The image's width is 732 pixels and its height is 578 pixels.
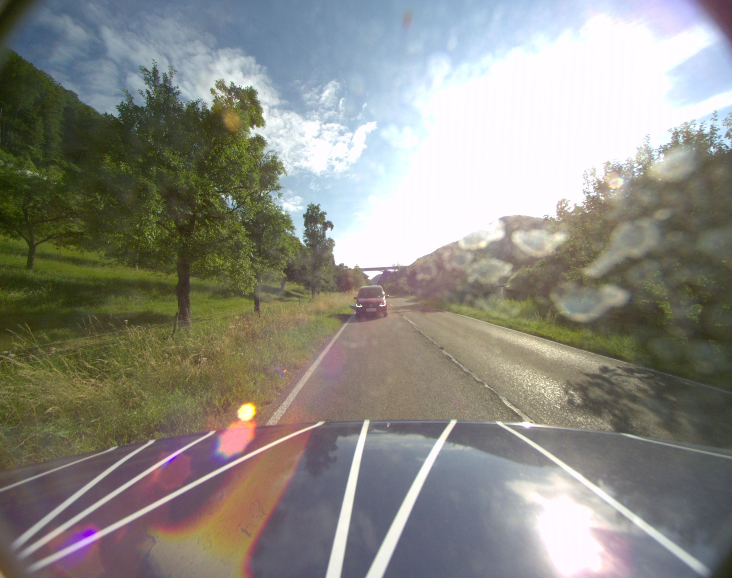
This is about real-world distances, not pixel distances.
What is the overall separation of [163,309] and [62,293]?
3.21m

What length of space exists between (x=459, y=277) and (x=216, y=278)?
1082 inches

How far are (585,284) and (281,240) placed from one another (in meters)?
12.8

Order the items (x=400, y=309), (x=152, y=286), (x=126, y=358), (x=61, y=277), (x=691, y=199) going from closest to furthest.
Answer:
(x=126, y=358) < (x=691, y=199) < (x=61, y=277) < (x=152, y=286) < (x=400, y=309)

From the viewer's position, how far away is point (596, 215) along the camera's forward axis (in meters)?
8.17

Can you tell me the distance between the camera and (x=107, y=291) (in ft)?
39.2

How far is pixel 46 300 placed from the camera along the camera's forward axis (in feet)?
29.0

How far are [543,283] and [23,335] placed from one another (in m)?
26.4

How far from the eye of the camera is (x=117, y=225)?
5.29 m

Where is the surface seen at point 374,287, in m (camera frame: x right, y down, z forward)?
(0.46, -0.28, 16.24)

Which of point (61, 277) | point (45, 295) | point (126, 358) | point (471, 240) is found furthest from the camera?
point (471, 240)

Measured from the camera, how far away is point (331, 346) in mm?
7790

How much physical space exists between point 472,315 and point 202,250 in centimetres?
1199

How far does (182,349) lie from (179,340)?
0.38 m

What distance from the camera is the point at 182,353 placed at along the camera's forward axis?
566 cm

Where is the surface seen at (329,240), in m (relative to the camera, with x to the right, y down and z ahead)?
(-3.76, -5.09, 25.44)

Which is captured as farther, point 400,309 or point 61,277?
point 400,309

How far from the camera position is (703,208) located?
538 cm

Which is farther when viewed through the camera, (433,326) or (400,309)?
(400,309)

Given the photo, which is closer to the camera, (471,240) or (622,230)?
(622,230)

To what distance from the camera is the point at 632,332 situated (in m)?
10.6

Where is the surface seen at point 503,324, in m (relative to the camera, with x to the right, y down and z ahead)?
(5.37, 1.31, 10.17)

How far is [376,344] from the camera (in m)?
7.70
